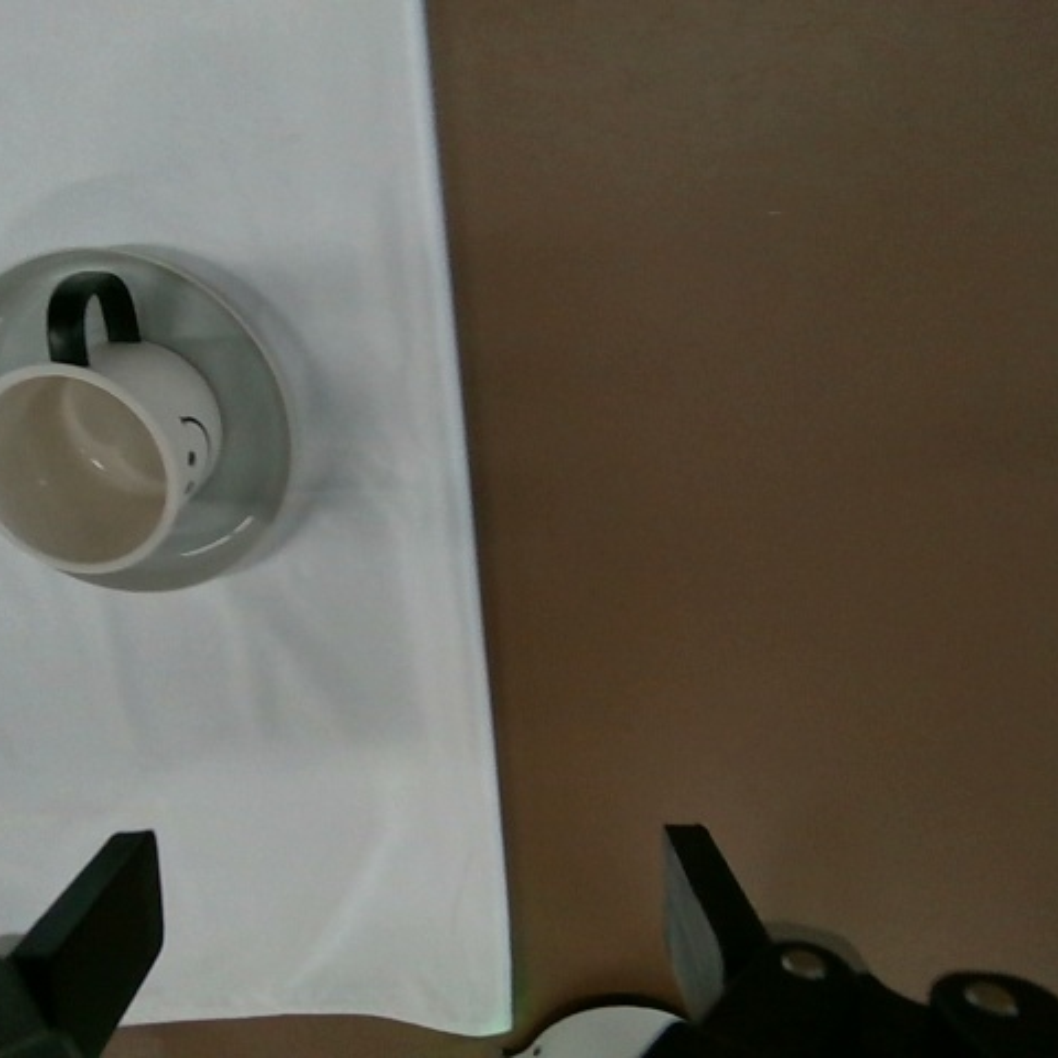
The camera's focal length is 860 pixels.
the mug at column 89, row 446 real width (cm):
9.0
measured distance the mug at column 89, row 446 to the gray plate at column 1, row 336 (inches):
2.7
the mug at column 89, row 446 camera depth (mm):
454
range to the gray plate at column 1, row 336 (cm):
42.4
